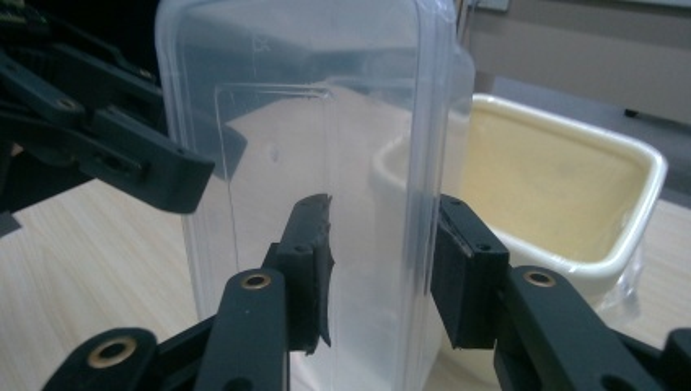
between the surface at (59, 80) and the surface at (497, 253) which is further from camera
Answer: The farther one is the surface at (59, 80).
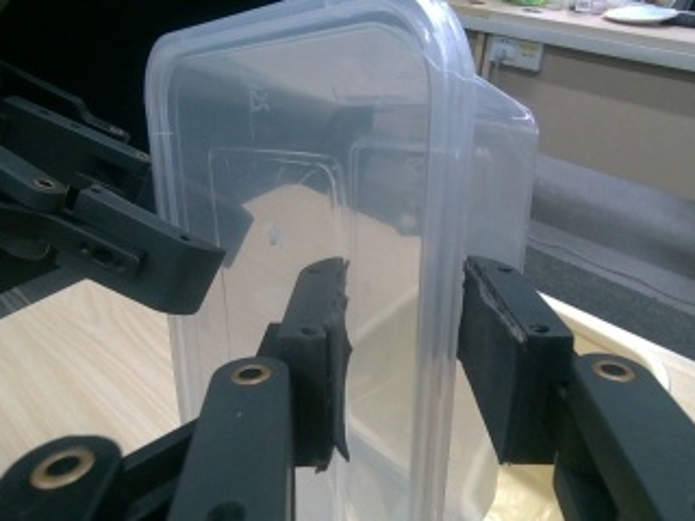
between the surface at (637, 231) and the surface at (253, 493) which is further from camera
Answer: The farther one is the surface at (637, 231).
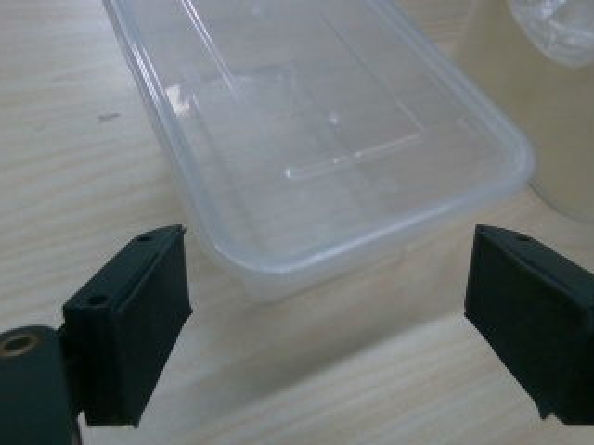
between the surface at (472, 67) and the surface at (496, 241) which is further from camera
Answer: The farther one is the surface at (472, 67).
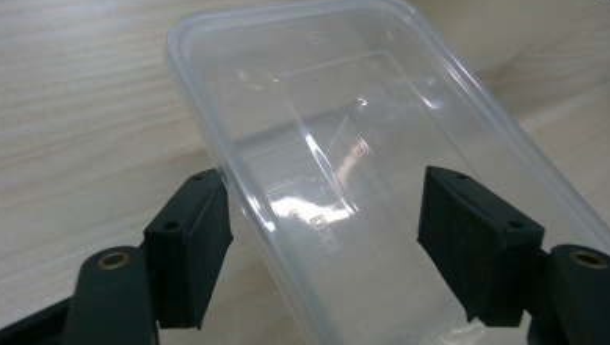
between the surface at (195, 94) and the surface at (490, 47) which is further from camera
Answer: The farther one is the surface at (490, 47).
